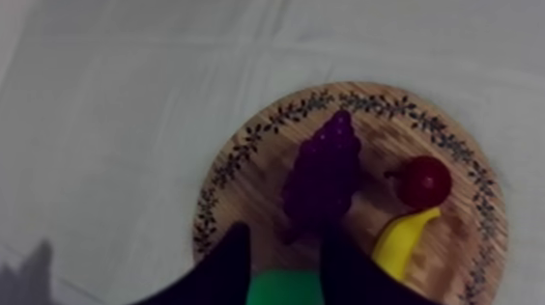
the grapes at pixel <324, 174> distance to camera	31.3 centimetres
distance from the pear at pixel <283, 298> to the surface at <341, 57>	24.7 centimetres
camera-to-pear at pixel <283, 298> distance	28.6 centimetres
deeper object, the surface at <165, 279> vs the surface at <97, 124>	the surface at <97, 124>
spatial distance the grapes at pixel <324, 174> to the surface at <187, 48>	23.7 centimetres
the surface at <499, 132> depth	32.5 centimetres
